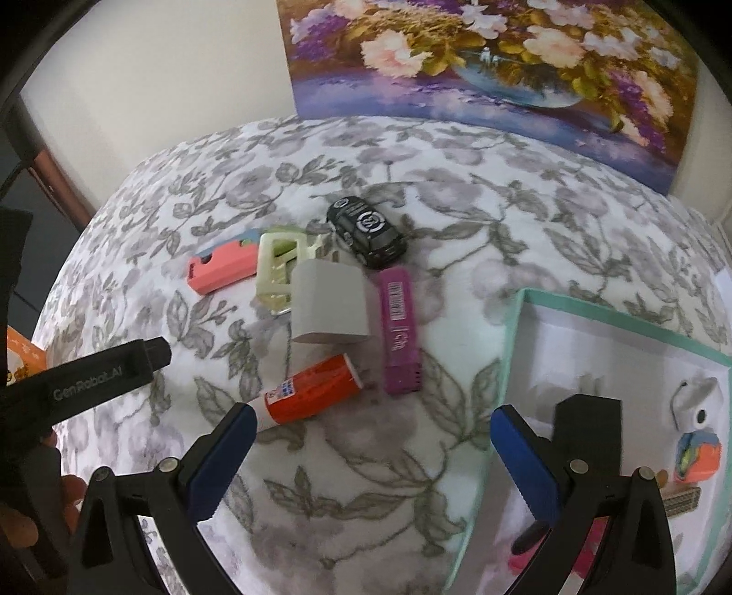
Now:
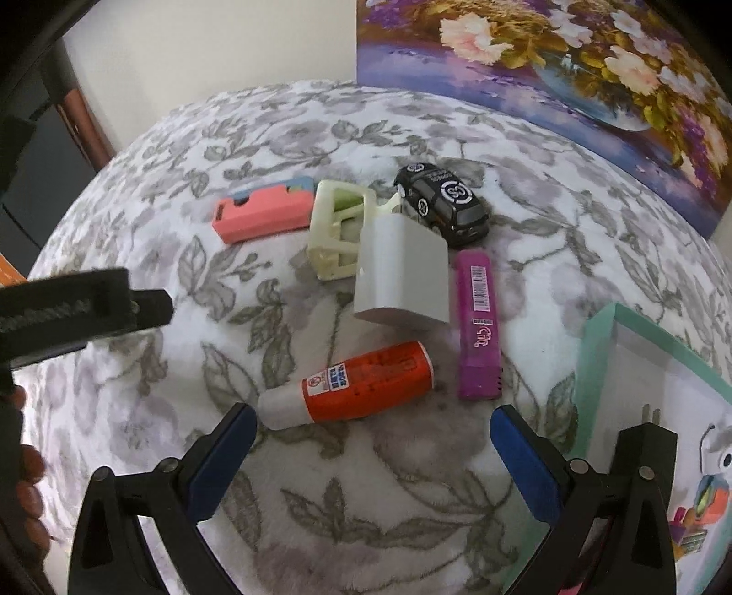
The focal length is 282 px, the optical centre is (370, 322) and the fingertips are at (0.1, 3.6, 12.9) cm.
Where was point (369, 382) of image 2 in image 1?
[308, 389]
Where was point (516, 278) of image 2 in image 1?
[436, 283]
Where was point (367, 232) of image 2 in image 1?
[295, 275]
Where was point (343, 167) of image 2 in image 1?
[284, 213]
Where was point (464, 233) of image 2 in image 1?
[381, 255]
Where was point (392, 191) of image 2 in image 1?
[327, 227]
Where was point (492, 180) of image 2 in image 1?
[413, 197]
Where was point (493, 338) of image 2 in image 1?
[410, 341]
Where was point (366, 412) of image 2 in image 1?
[311, 412]
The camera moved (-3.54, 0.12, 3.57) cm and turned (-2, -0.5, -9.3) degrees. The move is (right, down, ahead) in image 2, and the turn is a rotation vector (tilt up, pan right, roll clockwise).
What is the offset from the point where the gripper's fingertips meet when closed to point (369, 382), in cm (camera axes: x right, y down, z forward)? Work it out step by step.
In image 1: (308, 389)
Lens distortion: small
Corrected for the turn = (308, 389) rotated by (2, 0.5, 9.3) degrees = (302, 368)
Parallax in x = 302 - 369 = -67 px
Pixels from centre = 302 - 370 = -68 px
Depth = (focal length * move right - pixels from centre * move ahead) / parallax = (282 * (-3.54) - (-68) * 3.57) / (-67) = (-998.28 - (-242.76)) / (-67) = -755.52 / (-67) = 11.3 cm
Right of the camera = (x - centre x) * depth / focal length = (369 - 370) * 11.3 / 282 = 0.0 cm
Down from the camera = (y - centre y) * depth / focal length = (382 - 322) * 11.3 / 282 = 2.4 cm
Offset = (right, down, depth) - fingertips = (0.0, 2.4, 11.3) - (0.1, 3.6, 12.9) = (-0.1, -1.2, -1.6) cm
If I closed now, would that point be between the fingertips? maybe
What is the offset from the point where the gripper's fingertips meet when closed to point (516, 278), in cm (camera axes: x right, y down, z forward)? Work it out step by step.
In image 1: (436, 283)
Lens distortion: too large to triangulate
Estimated depth ≈ 14.7 cm
Right of the camera ≈ 8.5 cm
Down from the camera ≈ -2.6 cm
Offset = (right, down, depth) - fingertips = (8.5, -2.6, 14.7) - (0.1, 3.6, 12.9) = (8.4, -6.2, 1.8) cm
If I closed now, would that point be between the fingertips? no
